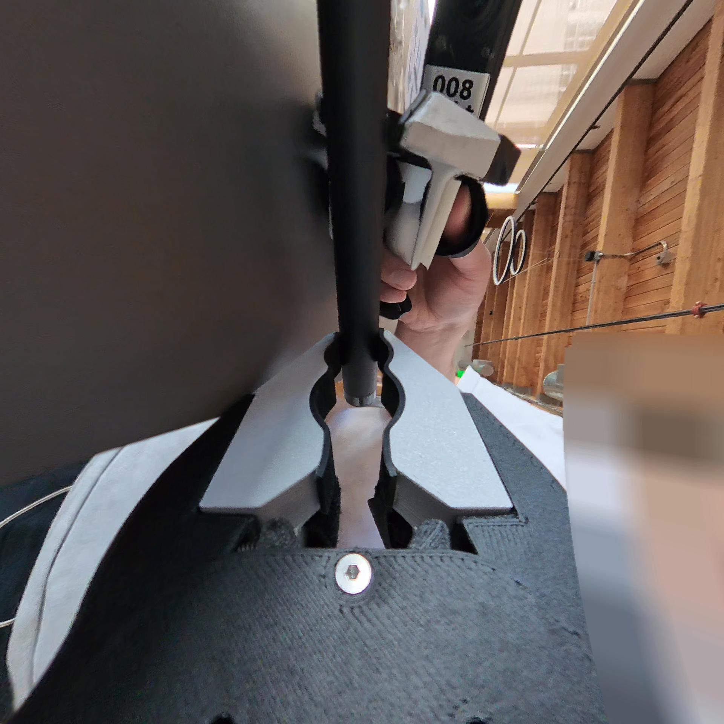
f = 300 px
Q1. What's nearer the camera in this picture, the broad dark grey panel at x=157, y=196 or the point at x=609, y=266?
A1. The broad dark grey panel at x=157, y=196 is nearer the lens.

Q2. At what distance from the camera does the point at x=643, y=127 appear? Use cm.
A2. It's roughly 348.4 cm from the lens.

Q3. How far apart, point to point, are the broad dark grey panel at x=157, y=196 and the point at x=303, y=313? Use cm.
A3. That's roughly 8.5 cm.

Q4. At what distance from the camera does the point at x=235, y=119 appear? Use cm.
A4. Somewhere near 8.1 cm.

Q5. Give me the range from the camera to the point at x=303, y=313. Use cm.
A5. About 14.4 cm from the camera.

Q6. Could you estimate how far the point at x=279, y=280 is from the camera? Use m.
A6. Roughly 0.116 m.

